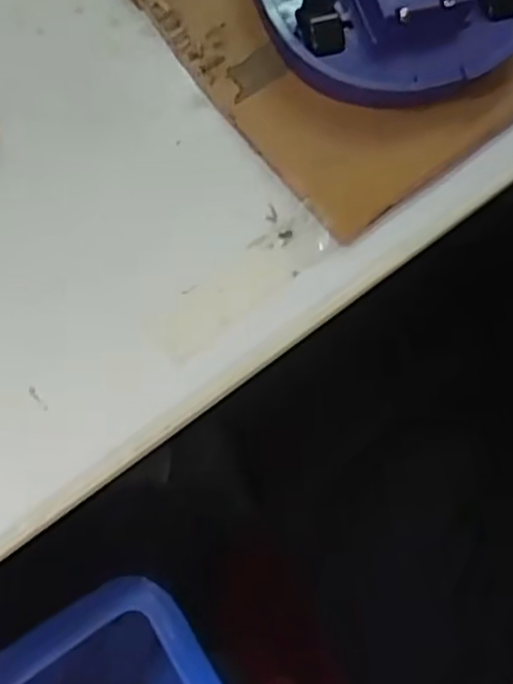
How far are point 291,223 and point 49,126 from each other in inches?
3.89

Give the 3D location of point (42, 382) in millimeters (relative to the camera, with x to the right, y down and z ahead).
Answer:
(-72, 14, 239)

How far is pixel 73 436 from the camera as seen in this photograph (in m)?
0.237

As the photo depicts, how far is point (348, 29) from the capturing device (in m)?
0.265

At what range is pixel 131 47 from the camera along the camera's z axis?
0.894 ft

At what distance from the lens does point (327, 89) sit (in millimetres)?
272

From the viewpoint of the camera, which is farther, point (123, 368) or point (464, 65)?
point (464, 65)

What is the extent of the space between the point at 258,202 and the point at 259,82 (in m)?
0.048

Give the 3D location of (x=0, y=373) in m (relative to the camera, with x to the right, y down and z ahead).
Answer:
(-0.086, 0.011, 0.237)

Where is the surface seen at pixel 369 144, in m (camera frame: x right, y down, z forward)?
(0.042, -0.075, 0.272)

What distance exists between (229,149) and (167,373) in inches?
3.49

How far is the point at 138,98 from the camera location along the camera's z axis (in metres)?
0.267

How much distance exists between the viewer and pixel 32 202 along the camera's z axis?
25.5 cm

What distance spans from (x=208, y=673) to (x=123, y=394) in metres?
0.176

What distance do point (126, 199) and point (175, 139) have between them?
31 mm

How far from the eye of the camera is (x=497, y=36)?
273mm

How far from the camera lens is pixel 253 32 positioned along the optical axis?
0.275 m

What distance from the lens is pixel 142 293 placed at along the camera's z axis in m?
0.253

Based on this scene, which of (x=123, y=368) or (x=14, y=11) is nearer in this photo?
(x=123, y=368)

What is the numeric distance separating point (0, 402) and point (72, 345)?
0.030 meters
